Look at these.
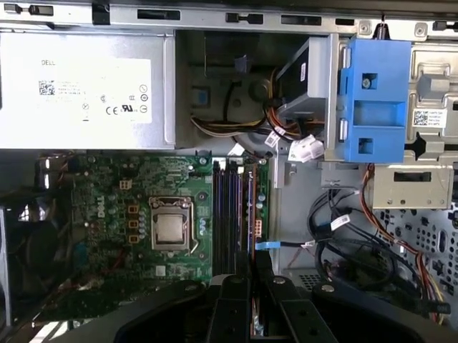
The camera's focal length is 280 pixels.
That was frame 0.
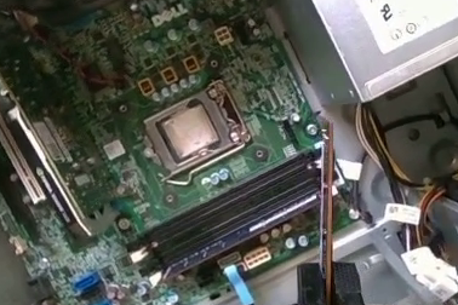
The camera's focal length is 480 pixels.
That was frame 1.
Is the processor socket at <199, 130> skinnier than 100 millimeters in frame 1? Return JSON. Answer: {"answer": true}
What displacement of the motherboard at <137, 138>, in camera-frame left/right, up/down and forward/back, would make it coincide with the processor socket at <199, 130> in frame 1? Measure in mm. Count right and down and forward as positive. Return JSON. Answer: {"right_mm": 46, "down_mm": -6, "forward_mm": -2}
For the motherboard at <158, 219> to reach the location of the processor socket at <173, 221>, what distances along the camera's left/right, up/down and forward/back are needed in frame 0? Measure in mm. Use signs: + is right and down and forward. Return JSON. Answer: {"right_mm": 17, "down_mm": 2, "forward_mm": 1}
